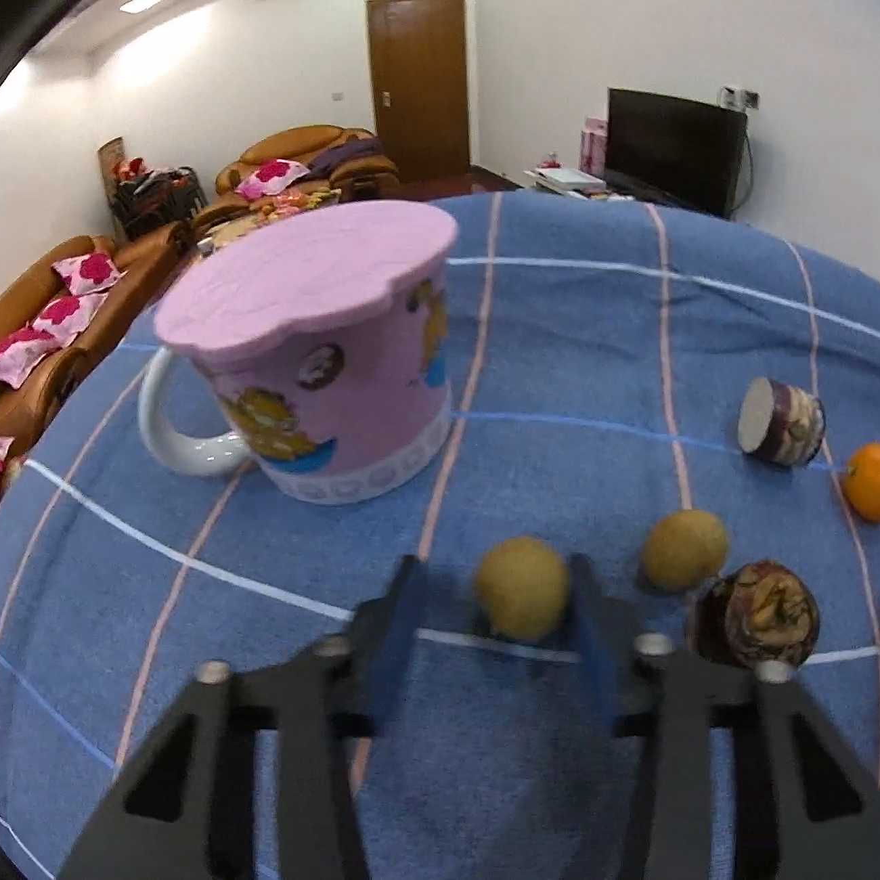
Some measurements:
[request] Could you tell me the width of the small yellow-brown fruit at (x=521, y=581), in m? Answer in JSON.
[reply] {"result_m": 0.025}
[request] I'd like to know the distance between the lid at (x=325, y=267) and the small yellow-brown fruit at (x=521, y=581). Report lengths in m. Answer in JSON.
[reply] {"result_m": 0.098}
